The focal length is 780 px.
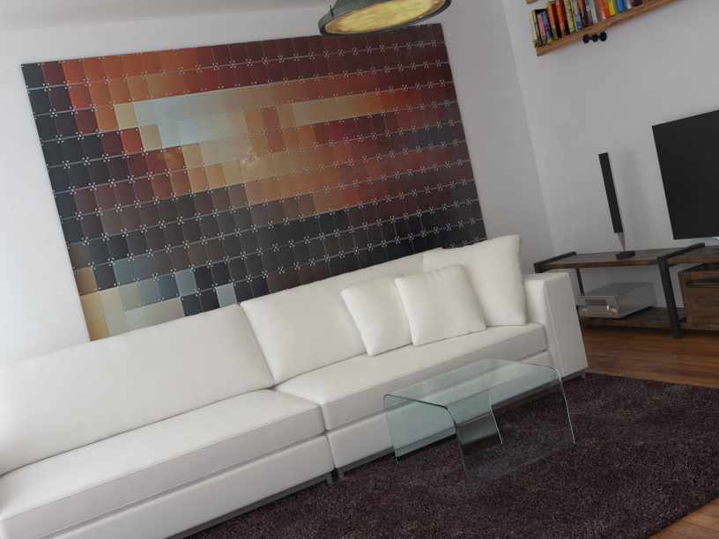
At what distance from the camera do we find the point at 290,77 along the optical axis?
4966 millimetres

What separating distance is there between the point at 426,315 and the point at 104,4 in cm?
235

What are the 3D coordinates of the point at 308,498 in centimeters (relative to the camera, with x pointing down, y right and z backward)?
(97, -21, -337)

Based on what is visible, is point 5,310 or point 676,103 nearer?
point 5,310

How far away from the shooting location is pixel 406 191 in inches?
210

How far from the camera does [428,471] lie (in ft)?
10.9

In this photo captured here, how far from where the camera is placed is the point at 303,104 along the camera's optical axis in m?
5.00

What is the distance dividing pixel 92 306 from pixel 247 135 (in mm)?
1361

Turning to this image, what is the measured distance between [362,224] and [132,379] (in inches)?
79.0

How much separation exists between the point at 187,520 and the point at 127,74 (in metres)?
2.59

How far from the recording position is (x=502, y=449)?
10.1ft

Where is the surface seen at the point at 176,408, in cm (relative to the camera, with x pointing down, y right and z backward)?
(65, -85, -370)

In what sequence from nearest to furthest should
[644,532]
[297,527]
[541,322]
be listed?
1. [644,532]
2. [297,527]
3. [541,322]

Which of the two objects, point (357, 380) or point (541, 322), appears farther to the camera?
point (541, 322)

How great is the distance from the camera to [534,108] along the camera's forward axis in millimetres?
5734

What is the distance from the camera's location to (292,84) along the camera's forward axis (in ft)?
16.3

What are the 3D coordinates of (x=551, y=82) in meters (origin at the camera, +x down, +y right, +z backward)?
(-1.34, 1.37, -5.52)

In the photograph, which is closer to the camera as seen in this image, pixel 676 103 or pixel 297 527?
pixel 297 527

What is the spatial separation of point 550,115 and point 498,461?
3266 mm

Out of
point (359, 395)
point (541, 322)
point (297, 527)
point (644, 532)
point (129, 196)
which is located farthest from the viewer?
point (129, 196)

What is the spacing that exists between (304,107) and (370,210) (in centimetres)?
80

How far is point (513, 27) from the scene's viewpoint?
5726 mm

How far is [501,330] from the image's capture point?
399 centimetres
